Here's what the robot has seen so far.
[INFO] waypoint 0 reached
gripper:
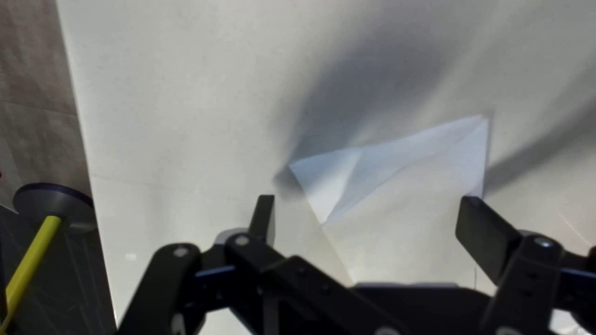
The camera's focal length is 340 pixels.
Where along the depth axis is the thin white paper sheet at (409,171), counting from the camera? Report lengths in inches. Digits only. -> 6.4
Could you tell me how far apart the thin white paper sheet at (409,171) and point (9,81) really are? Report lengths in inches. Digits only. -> 57.0
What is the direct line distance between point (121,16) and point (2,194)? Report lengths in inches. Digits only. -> 77.9
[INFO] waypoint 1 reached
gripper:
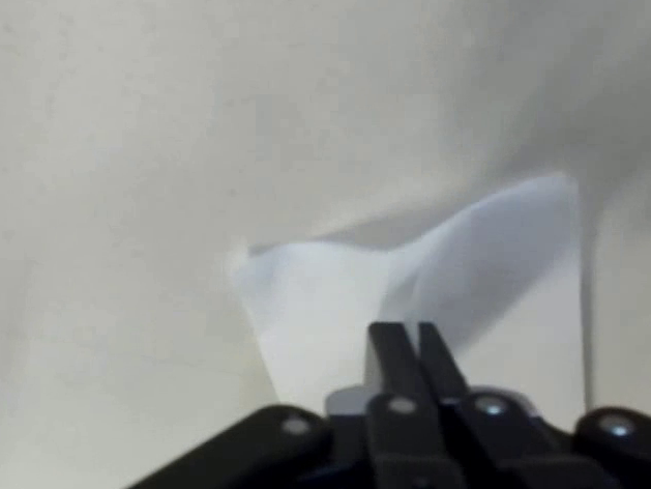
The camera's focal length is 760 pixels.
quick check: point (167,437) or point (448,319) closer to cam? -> point (448,319)
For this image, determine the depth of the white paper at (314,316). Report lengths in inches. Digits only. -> 7.6
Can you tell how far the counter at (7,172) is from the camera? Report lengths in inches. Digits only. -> 6.2
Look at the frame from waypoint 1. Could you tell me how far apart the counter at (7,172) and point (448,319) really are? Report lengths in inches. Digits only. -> 4.4
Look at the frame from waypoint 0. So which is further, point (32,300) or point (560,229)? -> point (32,300)
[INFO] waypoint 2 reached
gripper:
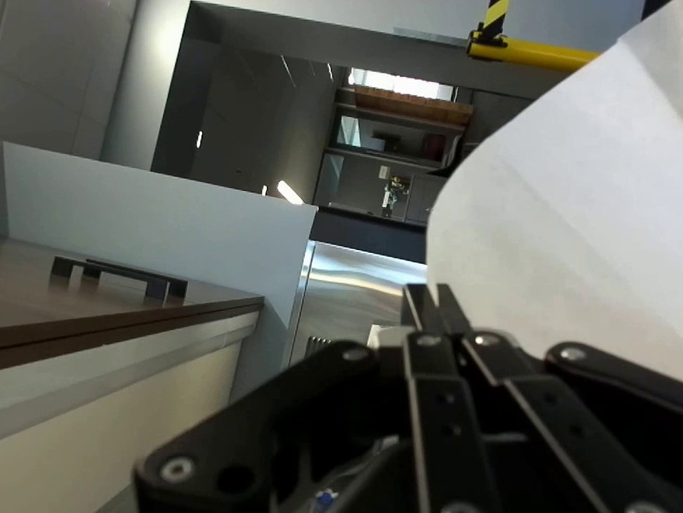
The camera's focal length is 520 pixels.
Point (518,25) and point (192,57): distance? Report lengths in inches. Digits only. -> 77.5
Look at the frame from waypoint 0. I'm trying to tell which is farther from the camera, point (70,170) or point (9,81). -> point (70,170)
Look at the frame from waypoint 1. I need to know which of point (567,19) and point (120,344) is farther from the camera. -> point (120,344)
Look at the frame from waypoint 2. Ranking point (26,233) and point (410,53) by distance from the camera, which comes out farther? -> point (410,53)
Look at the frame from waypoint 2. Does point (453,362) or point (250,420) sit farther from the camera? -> point (453,362)
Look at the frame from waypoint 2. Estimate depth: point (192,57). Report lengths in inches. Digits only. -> 130.6
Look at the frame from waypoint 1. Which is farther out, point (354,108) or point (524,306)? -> point (524,306)
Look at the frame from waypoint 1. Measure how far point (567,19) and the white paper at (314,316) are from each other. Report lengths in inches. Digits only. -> 3.5
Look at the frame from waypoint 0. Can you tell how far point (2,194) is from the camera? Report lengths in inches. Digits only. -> 62.0
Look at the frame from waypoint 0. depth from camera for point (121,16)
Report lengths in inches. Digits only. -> 4.2
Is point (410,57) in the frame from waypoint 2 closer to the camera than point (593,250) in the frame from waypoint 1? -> No
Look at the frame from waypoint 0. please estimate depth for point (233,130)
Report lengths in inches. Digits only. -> 5.6
